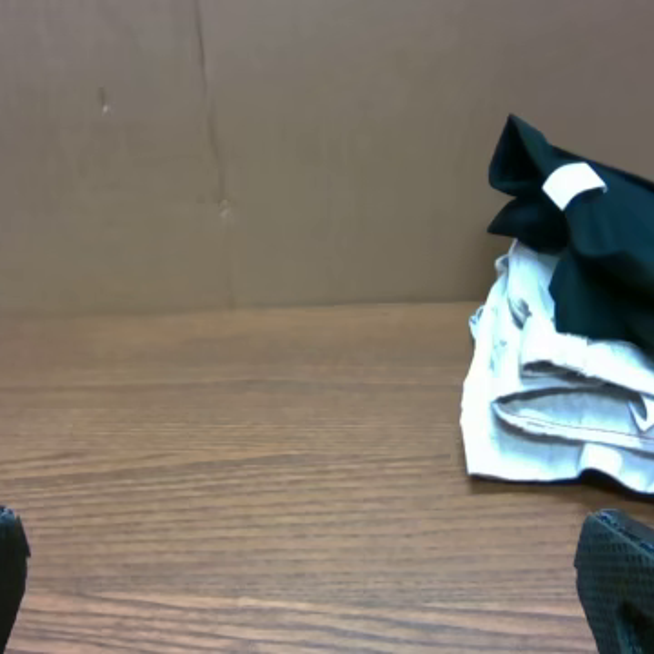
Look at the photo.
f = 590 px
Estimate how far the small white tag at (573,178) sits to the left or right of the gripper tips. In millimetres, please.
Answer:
right: 168 millimetres
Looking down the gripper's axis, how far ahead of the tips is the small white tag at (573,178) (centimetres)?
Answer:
30.0 centimetres
